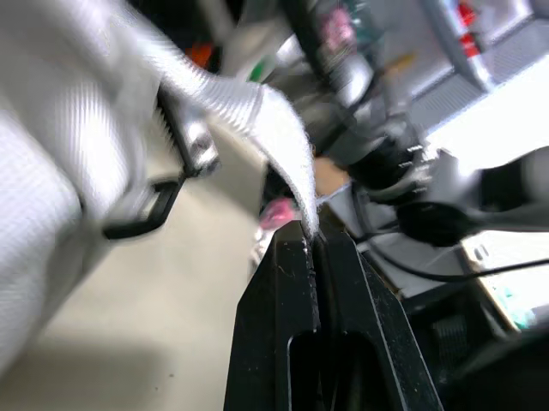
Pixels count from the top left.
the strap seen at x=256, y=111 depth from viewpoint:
2.9 in
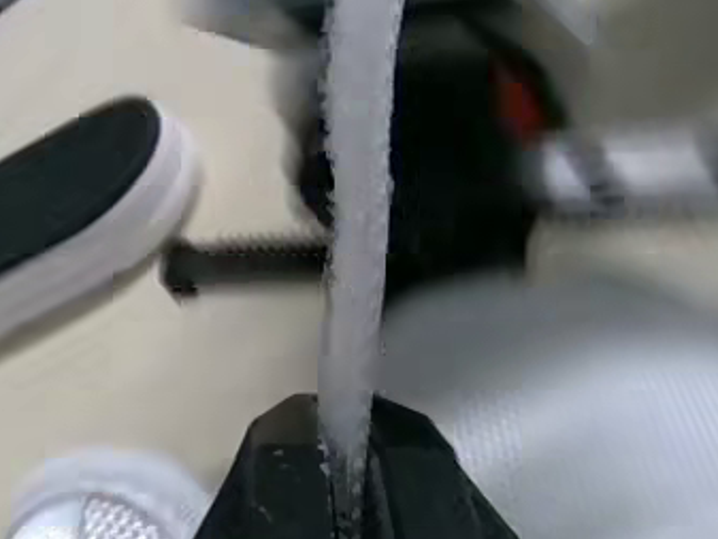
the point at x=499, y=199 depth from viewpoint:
5.4 in
